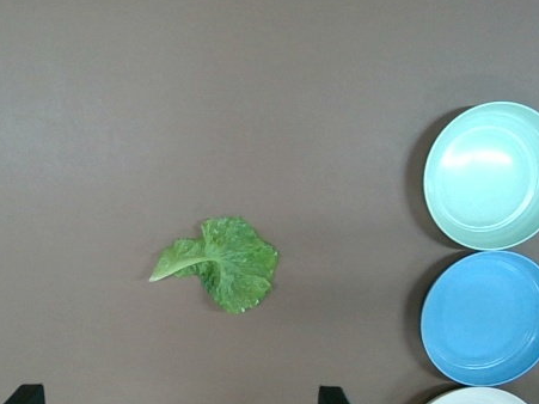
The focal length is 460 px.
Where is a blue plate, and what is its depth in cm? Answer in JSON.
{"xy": [489, 311], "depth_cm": 66.1}
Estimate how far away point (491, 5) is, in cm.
61.0
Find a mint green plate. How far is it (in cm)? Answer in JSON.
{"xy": [497, 164], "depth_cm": 63.1}
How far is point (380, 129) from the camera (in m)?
0.626
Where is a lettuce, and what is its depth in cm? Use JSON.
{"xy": [232, 259], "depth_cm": 62.5}
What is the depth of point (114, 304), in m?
0.643
